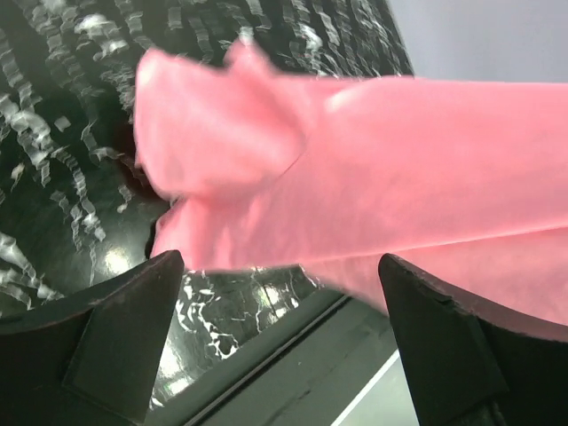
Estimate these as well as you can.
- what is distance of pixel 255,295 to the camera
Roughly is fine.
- 42 cm.
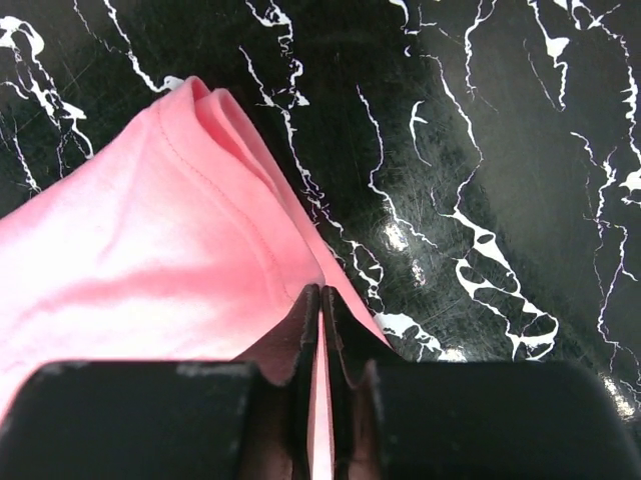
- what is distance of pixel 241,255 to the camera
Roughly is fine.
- 17 cm.
